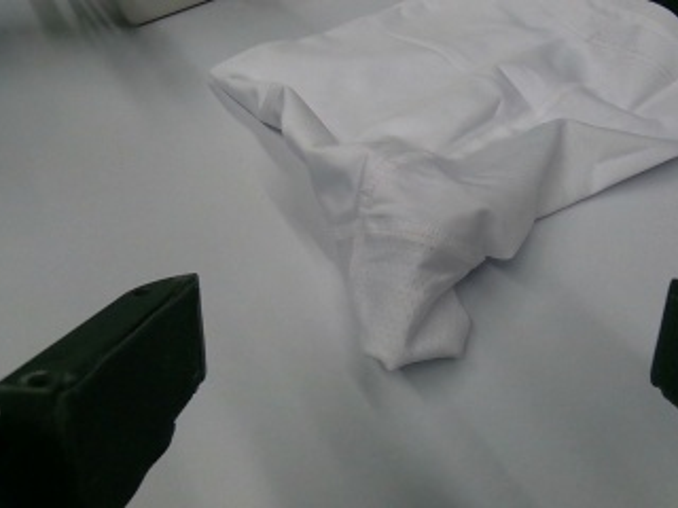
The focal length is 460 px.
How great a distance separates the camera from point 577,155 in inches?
7.33

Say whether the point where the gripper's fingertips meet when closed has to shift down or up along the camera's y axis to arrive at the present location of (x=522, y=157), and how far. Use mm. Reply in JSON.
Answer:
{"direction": "up", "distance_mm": 47}

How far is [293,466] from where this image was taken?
14.1 cm

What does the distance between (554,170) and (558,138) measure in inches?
0.56

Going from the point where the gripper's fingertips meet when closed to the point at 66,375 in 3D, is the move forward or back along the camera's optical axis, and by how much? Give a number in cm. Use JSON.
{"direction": "back", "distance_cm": 5.8}

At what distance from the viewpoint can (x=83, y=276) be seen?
20.5cm

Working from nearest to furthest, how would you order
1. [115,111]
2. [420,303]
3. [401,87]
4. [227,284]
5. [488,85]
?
[420,303] < [227,284] < [488,85] < [401,87] < [115,111]

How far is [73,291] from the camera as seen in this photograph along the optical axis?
0.659 ft

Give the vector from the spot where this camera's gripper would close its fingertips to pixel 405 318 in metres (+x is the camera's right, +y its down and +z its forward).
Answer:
(0.002, 0.011, 0.029)

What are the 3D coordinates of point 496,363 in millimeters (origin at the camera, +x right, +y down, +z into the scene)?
(53, 37, 150)

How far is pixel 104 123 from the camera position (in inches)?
10.87

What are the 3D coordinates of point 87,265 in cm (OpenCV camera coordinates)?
(-10.8, 0.5, 20.9)

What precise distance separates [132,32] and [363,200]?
0.274 m

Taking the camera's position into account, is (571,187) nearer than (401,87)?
Yes

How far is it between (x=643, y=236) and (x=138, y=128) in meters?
0.258

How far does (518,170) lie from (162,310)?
141 millimetres

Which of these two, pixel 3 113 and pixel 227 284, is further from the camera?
pixel 3 113

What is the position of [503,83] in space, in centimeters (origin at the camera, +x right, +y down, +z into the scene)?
(8.1, -8.3, 21.8)

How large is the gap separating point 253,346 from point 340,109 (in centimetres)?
13.4

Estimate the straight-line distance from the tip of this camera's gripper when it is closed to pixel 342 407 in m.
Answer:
0.059

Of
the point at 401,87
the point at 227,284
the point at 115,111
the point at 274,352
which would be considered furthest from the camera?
the point at 115,111

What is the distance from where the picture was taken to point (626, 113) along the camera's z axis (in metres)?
0.200

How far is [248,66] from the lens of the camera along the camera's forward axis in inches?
10.87

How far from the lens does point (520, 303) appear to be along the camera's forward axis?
0.530 feet

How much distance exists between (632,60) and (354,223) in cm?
17.0

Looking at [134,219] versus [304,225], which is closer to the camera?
[304,225]

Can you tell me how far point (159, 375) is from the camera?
6.6 cm
